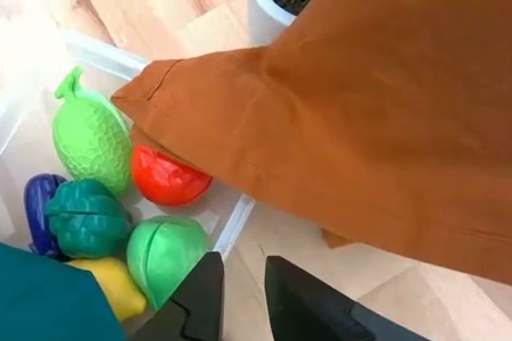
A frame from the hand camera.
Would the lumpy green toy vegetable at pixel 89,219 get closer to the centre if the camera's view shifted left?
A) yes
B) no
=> A) yes
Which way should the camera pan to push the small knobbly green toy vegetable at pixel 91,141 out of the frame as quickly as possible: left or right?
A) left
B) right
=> B) right
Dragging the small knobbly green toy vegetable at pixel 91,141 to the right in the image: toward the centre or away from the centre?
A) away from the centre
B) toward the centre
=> B) toward the centre
